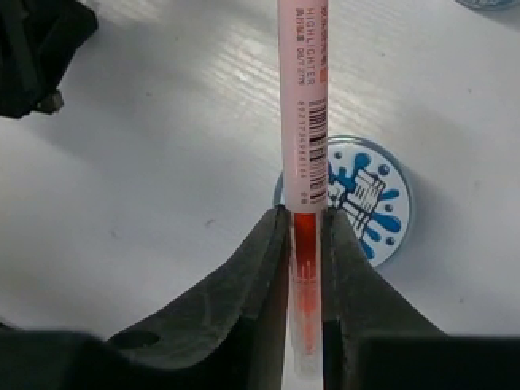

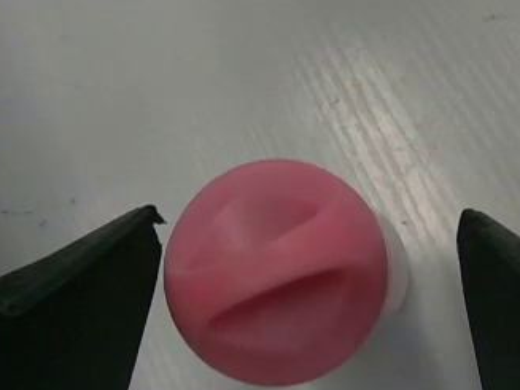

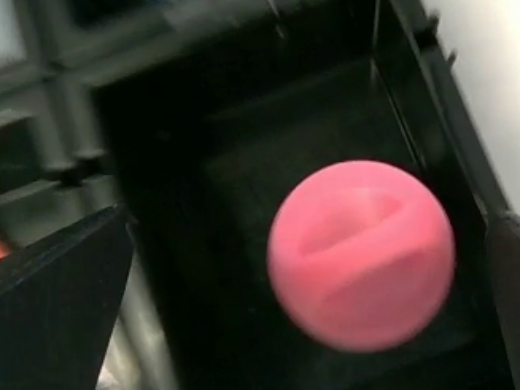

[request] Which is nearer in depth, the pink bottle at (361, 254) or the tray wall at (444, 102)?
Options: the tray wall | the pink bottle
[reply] the pink bottle
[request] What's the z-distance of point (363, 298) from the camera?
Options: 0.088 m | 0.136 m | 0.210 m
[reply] 0.136 m
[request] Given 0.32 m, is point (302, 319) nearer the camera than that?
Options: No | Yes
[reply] Yes
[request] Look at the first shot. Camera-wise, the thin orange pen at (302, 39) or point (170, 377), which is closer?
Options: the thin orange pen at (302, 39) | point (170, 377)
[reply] point (170, 377)
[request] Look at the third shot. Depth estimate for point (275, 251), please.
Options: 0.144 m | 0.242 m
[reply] 0.144 m
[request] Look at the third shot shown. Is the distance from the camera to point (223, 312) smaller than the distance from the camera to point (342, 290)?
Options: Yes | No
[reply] No
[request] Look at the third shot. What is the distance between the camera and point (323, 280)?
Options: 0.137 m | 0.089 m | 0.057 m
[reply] 0.137 m
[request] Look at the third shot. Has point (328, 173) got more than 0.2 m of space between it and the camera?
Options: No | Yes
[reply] No
